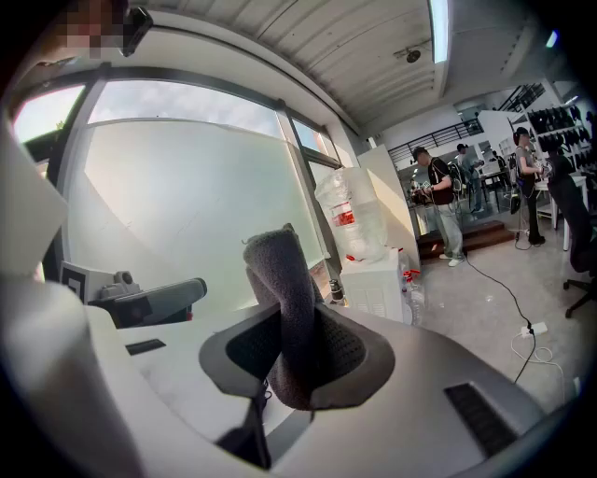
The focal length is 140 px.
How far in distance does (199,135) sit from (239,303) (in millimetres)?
1081

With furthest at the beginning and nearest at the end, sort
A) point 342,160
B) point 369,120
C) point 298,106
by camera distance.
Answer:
point 369,120 > point 342,160 > point 298,106

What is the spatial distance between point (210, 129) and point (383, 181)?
1958 mm

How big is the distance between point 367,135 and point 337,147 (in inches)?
53.96

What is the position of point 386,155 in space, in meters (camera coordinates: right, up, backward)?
(1.131, 1.054, -1.525)

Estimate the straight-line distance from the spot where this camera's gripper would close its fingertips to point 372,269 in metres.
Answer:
0.612

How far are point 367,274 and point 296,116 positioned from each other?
77.88 inches

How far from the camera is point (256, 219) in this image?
2.998 feet

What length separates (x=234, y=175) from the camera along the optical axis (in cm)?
84.9

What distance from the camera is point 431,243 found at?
2.103 meters

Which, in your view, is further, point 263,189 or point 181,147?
point 263,189

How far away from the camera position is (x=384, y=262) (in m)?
0.615

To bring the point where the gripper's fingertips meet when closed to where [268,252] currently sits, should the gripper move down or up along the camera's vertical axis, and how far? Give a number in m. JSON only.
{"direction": "up", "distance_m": 0.042}

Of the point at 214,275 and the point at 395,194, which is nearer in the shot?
the point at 214,275

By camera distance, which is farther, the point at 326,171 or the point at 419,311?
the point at 326,171

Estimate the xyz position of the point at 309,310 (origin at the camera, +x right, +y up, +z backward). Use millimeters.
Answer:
(7, -53, -94)

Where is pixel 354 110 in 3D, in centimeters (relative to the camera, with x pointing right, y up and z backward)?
(98.1, 227.6, -196.5)

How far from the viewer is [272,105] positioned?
49.42 inches

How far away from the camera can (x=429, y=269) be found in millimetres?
1667

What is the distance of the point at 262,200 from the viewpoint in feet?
3.220

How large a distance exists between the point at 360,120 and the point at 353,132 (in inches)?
15.64

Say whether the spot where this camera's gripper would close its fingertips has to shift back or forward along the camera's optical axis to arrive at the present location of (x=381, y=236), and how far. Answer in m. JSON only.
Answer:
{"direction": "forward", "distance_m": 0.496}

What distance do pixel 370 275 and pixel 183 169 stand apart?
1.121m

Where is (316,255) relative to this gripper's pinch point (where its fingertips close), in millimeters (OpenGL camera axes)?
(164, -122, -1184)

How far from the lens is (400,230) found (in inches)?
64.92

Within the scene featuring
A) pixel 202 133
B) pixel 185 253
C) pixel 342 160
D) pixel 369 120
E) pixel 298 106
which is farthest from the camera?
pixel 369 120

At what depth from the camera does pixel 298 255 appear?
100mm
